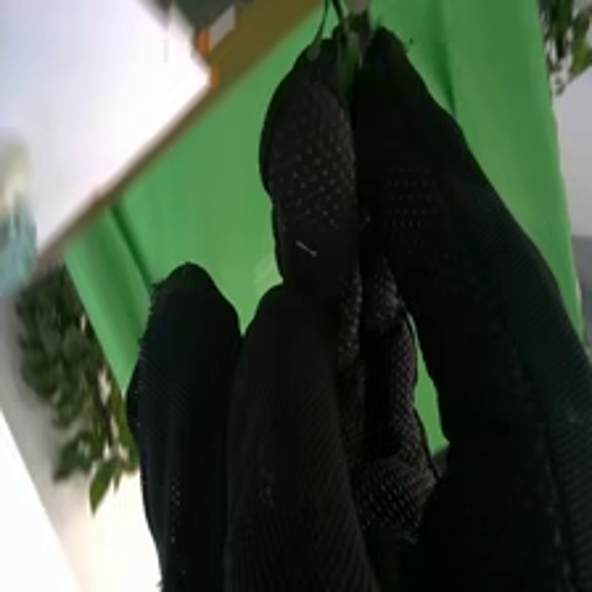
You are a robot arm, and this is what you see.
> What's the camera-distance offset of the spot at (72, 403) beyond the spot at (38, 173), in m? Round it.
about 2.3 m
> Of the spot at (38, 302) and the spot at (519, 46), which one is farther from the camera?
the spot at (38, 302)
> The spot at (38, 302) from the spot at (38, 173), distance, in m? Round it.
about 2.9 m
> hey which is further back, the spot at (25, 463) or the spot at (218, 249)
the spot at (25, 463)
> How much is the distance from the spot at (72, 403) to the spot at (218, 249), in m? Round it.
about 2.1 m
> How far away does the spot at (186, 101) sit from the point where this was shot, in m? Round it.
about 0.3 m
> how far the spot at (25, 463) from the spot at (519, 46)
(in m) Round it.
about 3.3 m
